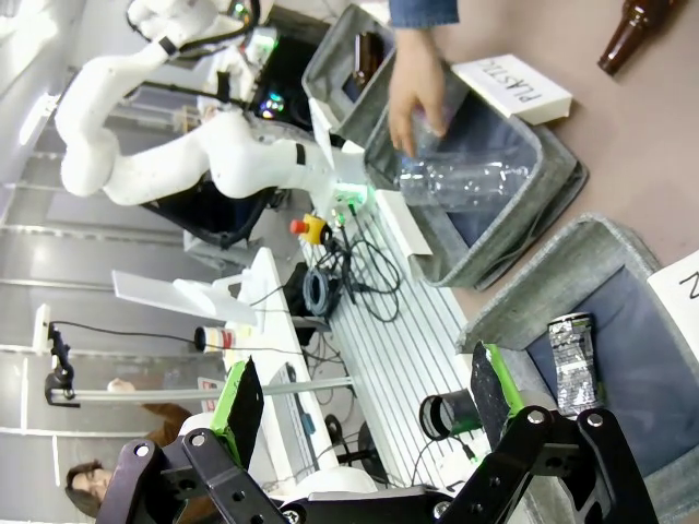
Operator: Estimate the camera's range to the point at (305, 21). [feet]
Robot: 6.4
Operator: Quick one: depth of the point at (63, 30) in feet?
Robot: 9.9
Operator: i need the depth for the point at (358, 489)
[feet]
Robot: 1.3
